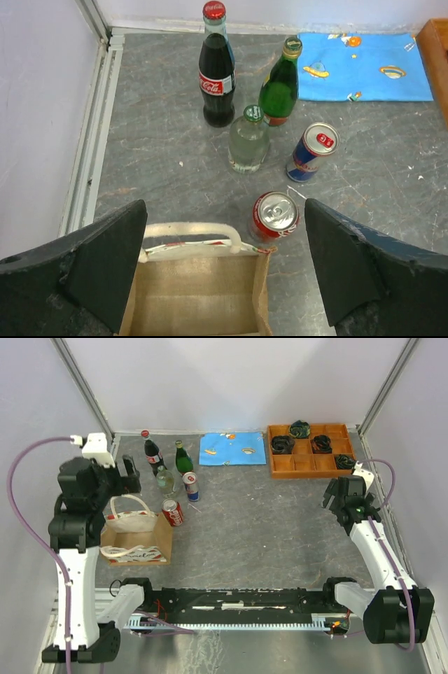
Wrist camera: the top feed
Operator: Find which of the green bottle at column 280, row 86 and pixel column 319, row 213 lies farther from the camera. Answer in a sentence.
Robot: The green bottle at column 280, row 86 lies farther out.
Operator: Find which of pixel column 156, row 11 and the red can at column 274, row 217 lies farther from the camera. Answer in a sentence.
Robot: Pixel column 156, row 11 lies farther out.
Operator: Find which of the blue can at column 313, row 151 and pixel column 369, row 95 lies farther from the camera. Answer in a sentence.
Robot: Pixel column 369, row 95 lies farther out.
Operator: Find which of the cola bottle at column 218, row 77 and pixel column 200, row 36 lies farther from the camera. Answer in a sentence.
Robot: Pixel column 200, row 36 lies farther out.
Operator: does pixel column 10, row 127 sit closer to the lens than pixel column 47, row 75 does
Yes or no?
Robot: yes
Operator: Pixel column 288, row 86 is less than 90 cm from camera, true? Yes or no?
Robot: yes
